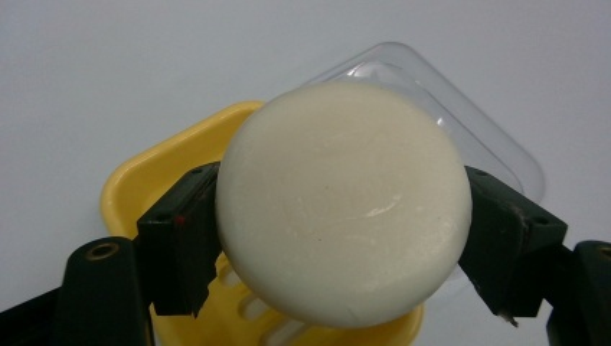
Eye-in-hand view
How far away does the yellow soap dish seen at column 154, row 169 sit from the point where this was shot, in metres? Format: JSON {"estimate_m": 0.144}
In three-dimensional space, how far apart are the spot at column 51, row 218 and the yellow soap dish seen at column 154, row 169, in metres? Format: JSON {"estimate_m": 0.074}
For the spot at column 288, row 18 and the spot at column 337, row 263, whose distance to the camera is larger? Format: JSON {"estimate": "spot at column 288, row 18"}
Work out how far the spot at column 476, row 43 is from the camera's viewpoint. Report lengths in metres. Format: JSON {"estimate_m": 0.222}
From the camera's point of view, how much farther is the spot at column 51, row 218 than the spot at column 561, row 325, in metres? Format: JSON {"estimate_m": 0.101}
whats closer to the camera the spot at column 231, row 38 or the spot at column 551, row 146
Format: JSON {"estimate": "spot at column 551, row 146"}
